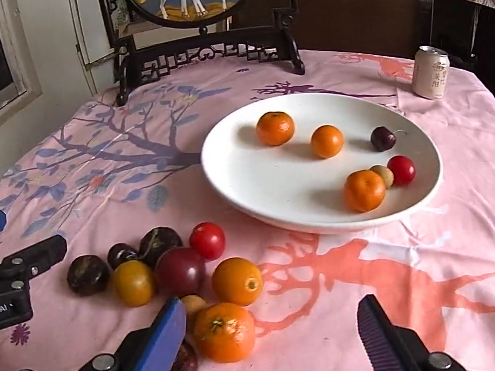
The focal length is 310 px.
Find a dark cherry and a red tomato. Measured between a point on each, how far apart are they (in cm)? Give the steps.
Dark cherry: at (383, 137), depth ≈ 32.7 cm
Red tomato: at (207, 240), depth ≈ 23.8 cm
Offset in the image plane ≈ 20.9 cm
Depth offset = 32.7 - 23.8 = 8.9 cm
Straight-line distance = √(offset in the image plane² + depth offset²) = √(20.9² + 8.9²) = 22.7 cm
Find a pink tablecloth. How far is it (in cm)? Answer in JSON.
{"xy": [451, 320], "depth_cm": 19.5}
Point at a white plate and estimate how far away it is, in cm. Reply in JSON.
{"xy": [257, 191], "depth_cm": 30.4}
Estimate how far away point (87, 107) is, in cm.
54.6
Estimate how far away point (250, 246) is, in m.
0.264
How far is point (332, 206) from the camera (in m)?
0.282
